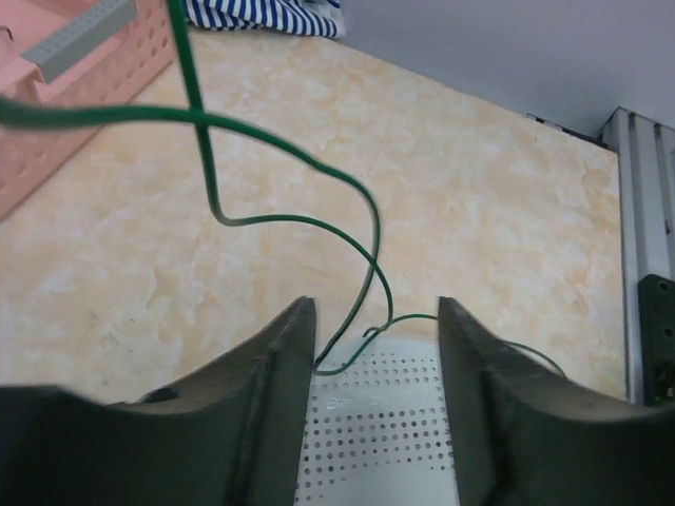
### Depth estimate for the point at [111, 324], please. [millimeters] Digits only.
263

### which of the point at [274, 464] and the point at [368, 307] does the camera see from farther away
point at [368, 307]

### i need the depth for the point at [418, 353]
[millimeters] Digits only.
207

### Please tell me the depth of the point at [375, 202] as seen from the camera. [millimeters] Digits only.
338

### How far is the point at [278, 72] from where the picture was taken? [millimeters] Digits only.
400

### Length of the straight line joining the point at [368, 307] and the point at [301, 127]? [millimeters] Digits only.
163

### please estimate depth for the point at [301, 127]
[millimeters] Digits only.
368

### Any idea how far the point at [375, 202] is from the point at [274, 464]? [millimeters] Digits only.
260

